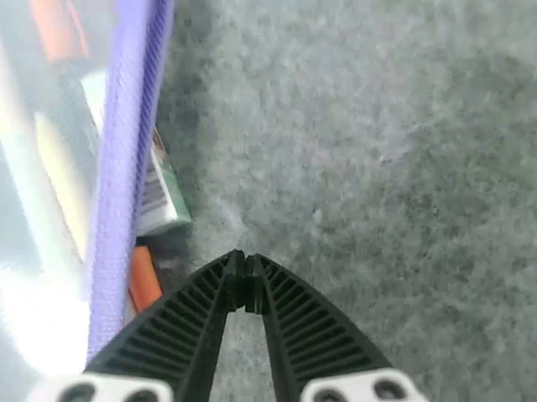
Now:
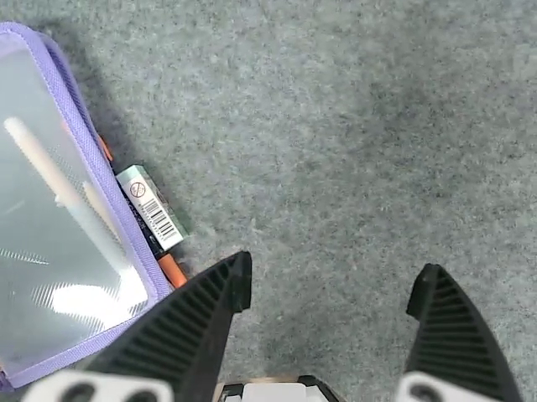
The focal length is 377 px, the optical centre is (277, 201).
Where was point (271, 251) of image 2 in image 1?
[340, 281]
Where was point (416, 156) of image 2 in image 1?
out of view
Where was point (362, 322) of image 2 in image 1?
out of view
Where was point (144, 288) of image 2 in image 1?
[85, 304]
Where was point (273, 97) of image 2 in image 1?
[392, 10]
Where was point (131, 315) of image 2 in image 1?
[47, 351]
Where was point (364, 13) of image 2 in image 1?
out of view
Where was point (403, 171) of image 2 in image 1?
out of view
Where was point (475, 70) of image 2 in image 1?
out of view
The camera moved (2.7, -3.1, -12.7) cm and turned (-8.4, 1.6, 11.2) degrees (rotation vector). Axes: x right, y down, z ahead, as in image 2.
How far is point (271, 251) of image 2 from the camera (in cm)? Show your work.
Same point in image 1: (340, 281)
Lens distortion: small
With the camera's turn undone = (340, 281) rotated by (8.4, -1.6, -11.2) degrees = (337, 212)
Parallax in x = 337 - 271 = 66 px
Pixels from centre = 337 - 277 = 60 px
Depth = (focal length * move right - pixels from centre * move ahead) / parallax = (377 * 2.7 - 60 * (-12.7)) / 66 = (1017.9 - (-762)) / 66 = 1779.9 / 66 = 27.0 cm
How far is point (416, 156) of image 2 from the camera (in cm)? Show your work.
Same point in image 1: out of view, so can't triangulate
Depth: about 26.5 cm
